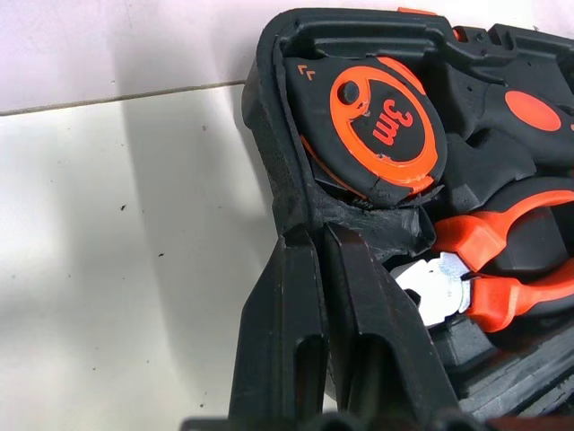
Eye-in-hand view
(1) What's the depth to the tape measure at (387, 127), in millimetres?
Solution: 113 millimetres
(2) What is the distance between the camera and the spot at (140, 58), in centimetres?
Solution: 12 centimetres
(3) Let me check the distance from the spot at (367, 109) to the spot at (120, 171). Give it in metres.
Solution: 0.08 metres
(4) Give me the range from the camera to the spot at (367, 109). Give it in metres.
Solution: 0.11 metres
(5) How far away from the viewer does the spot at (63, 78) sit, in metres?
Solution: 0.11 metres
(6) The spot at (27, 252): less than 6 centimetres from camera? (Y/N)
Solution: N
